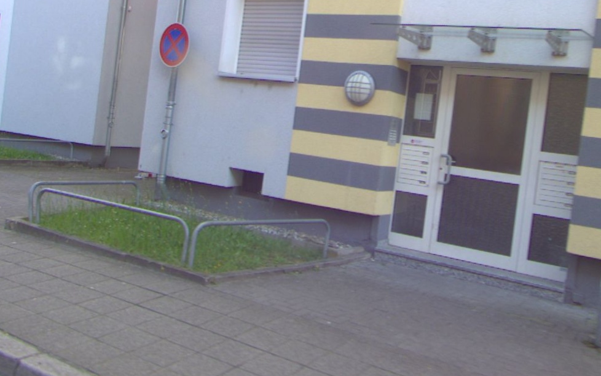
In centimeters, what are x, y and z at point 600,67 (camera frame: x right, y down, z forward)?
(289, -112, 565)

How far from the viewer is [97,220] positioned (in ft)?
21.6

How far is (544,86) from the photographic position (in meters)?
6.37

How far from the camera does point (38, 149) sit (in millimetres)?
14210

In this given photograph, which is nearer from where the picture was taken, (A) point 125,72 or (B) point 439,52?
(B) point 439,52

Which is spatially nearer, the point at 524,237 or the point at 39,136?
the point at 524,237

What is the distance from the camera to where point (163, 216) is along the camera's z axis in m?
6.81

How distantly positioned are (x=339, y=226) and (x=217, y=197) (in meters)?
1.93

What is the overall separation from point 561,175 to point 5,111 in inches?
500

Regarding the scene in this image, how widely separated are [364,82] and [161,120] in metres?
3.30

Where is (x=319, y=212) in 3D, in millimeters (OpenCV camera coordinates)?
(241, 290, 7524)

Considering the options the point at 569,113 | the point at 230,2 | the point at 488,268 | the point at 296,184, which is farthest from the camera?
the point at 230,2

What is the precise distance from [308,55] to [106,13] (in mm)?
7326

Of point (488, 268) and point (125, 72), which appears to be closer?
point (488, 268)

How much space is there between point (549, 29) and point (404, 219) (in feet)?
8.77

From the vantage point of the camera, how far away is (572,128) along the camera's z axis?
6.23 m

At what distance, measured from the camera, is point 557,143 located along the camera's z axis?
6282 mm

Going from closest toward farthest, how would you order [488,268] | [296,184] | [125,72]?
[488,268], [296,184], [125,72]

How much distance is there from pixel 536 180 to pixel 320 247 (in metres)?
2.46

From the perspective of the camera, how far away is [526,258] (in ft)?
21.3

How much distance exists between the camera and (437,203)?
7009 millimetres

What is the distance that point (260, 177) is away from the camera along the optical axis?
814 cm

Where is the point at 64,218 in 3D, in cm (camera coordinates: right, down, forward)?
(-252, 31, 668)
